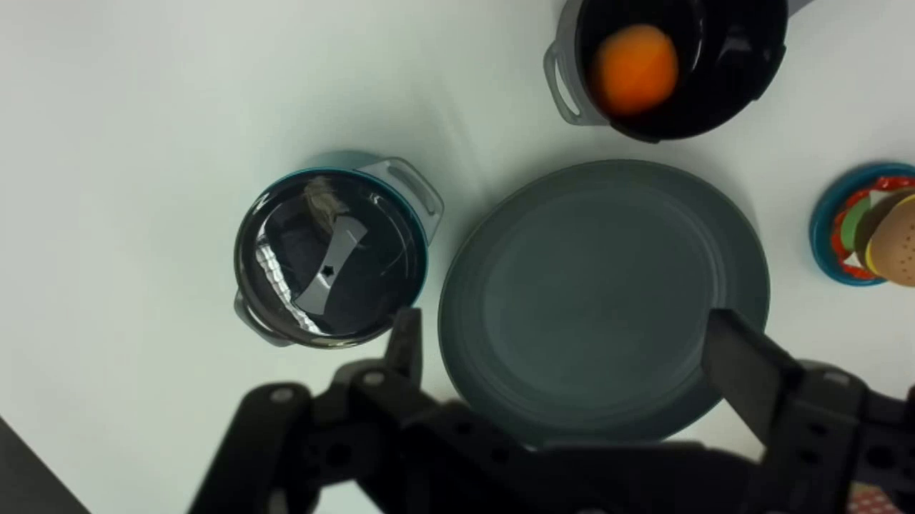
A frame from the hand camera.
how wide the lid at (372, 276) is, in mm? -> About 114 mm, judging by the image.
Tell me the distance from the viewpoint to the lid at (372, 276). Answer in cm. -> Estimated at 32 cm.
